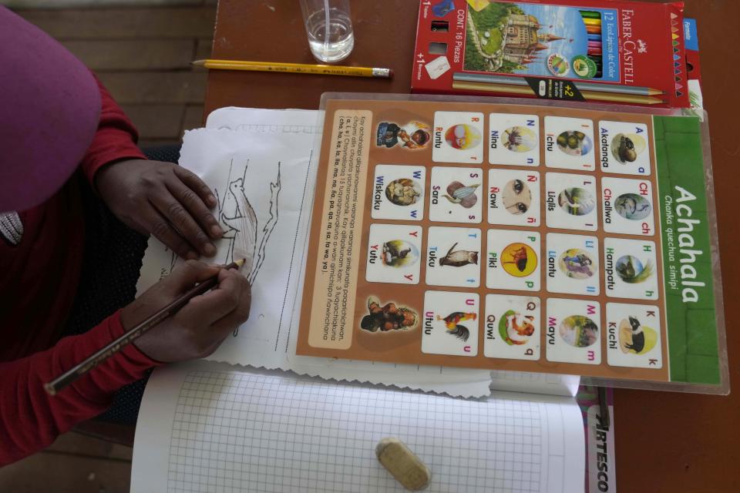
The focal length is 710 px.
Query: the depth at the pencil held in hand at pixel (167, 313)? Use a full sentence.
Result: In this image, the depth of the pencil held in hand at pixel (167, 313) is roughly 47.7 cm.
